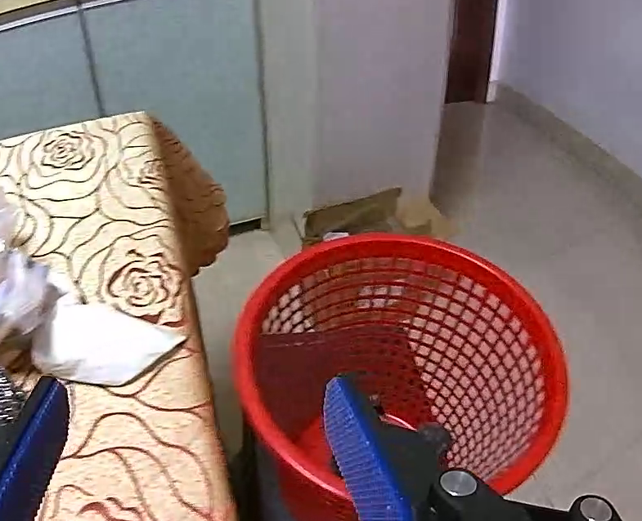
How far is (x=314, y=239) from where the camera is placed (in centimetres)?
111.8

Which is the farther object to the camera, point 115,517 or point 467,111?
point 467,111

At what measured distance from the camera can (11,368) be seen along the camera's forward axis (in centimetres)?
24.6

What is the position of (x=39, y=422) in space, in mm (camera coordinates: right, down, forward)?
(-55, 34, 86)

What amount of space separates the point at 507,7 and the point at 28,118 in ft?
6.711

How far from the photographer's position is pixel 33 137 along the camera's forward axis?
0.460m

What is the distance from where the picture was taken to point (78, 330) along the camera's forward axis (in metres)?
0.241

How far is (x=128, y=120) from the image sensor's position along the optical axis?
0.486m

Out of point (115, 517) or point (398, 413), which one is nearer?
point (115, 517)

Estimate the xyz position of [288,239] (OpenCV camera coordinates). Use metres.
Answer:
(-0.084, -0.054, 1.302)

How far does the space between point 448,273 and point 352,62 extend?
663 millimetres

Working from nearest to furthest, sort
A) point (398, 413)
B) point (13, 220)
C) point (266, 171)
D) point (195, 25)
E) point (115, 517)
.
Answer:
point (115, 517), point (13, 220), point (398, 413), point (195, 25), point (266, 171)

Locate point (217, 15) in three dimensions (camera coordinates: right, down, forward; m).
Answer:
(-0.202, -0.533, 0.987)

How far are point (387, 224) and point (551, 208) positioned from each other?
2.784 ft

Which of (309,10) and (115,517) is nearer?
(115,517)

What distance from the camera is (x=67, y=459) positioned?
0.693 feet

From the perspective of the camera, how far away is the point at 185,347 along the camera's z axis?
0.273 m

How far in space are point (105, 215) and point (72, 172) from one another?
3.49 inches

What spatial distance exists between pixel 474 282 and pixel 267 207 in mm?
1067

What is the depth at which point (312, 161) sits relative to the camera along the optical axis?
103.1 cm

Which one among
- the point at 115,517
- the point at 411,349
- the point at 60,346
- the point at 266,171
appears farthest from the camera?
the point at 266,171

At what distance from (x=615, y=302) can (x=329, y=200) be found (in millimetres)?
919

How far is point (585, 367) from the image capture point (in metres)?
1.123
